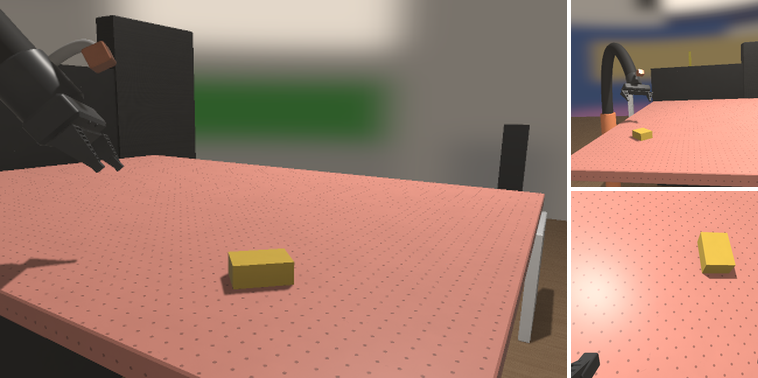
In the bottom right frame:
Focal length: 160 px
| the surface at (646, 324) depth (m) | 0.229 |
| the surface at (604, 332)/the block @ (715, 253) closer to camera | surface at (604, 332) |
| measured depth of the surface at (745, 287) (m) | 0.263 |
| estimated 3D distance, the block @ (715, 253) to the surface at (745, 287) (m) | 0.076 |
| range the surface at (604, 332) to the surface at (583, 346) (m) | 0.028 |
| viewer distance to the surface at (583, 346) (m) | 0.214 |
